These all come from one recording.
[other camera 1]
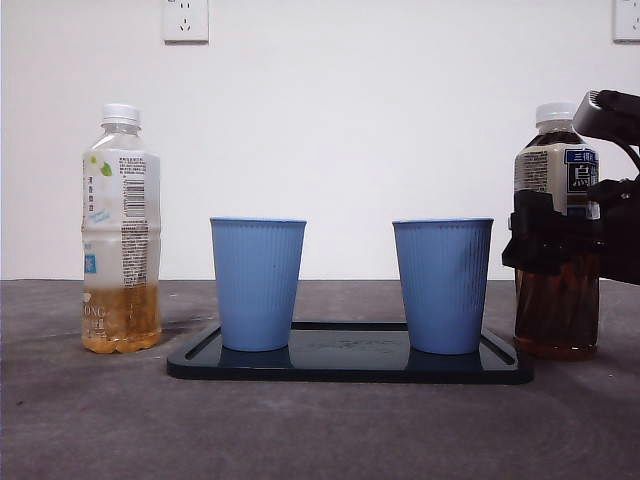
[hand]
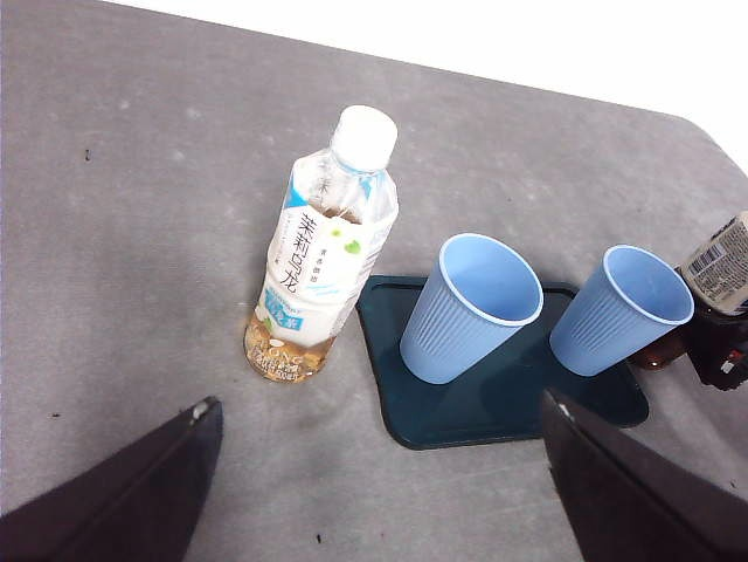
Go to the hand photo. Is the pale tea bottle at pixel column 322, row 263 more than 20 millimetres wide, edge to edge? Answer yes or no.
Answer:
Yes
